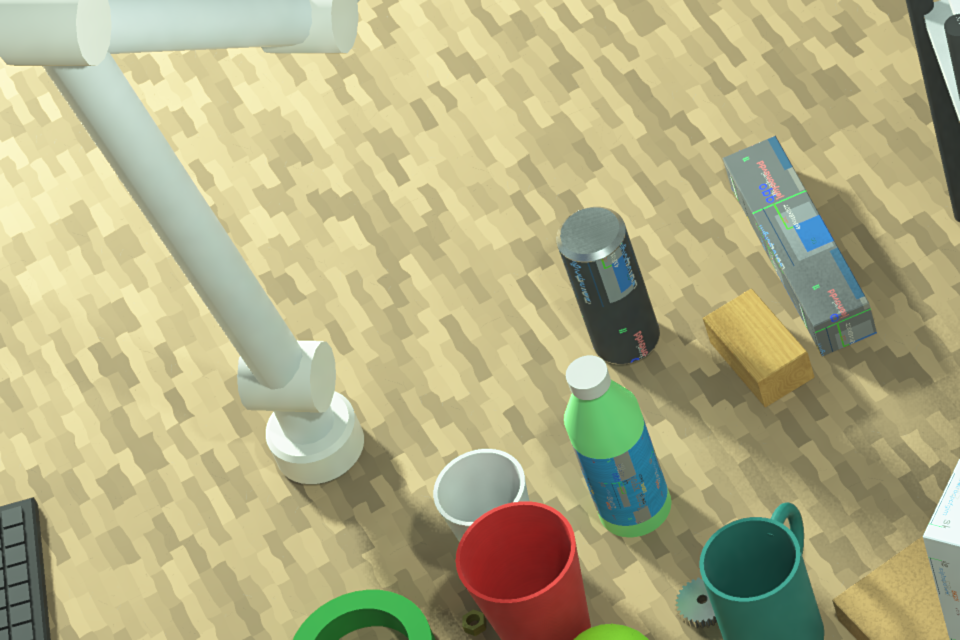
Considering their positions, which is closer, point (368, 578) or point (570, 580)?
point (570, 580)

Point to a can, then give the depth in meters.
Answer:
(608, 285), 2.724 meters

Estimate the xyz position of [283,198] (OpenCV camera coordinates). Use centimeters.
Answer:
(-16.2, -10.0, 299.9)

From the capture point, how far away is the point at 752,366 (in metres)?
2.728

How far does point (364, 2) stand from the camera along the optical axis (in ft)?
10.233

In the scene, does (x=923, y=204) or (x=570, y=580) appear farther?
(x=923, y=204)

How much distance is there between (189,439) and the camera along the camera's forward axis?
286.1 cm

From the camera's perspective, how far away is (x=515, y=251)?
2.901 m

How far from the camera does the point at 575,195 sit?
2.922m

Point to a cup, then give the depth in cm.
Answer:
[525, 572], 264.6 cm

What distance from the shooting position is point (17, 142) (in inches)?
122.67

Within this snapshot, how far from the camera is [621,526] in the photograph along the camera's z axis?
268.9cm

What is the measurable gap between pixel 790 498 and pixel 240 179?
59.9cm

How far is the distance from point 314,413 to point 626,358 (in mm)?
243

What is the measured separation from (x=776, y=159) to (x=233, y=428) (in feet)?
1.553

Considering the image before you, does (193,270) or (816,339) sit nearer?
(193,270)

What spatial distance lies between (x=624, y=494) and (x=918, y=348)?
26.2 centimetres

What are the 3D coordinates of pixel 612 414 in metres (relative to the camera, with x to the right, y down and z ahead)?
(0.094, 0.067, 2.602)

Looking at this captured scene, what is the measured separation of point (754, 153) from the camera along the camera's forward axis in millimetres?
2852
